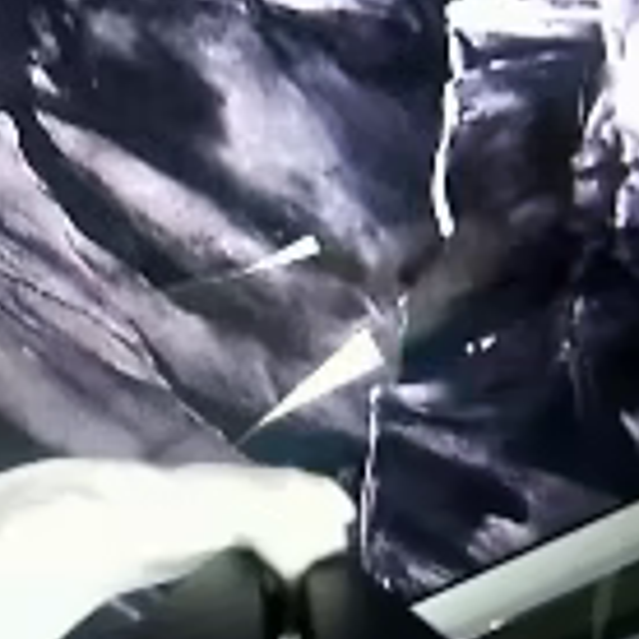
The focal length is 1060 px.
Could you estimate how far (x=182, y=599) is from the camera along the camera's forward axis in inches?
5.17

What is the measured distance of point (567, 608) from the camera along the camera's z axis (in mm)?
256

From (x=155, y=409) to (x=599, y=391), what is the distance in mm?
108

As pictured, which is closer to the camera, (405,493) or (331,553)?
(331,553)

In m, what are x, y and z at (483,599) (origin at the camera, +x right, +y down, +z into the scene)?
(0.041, 0.069, 0.260)

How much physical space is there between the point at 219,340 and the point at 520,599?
97 millimetres

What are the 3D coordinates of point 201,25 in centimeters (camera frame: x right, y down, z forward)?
(-2.7, -6.6, 24.3)

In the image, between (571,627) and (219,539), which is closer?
(219,539)

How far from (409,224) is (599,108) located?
0.151ft

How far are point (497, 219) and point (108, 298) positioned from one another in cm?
9.6

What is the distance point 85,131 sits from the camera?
25.5 cm

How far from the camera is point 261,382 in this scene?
260 millimetres

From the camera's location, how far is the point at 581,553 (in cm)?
25.2

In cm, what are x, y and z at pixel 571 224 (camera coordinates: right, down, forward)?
(5.4, -2.0, 23.6)

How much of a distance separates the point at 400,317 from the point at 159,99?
0.246ft

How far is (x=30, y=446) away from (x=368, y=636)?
0.18 m

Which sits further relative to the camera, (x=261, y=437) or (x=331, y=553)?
(x=261, y=437)

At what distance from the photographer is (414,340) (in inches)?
9.82

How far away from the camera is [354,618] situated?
0.13m

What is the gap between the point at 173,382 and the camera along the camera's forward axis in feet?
0.87

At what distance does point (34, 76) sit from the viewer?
254 mm
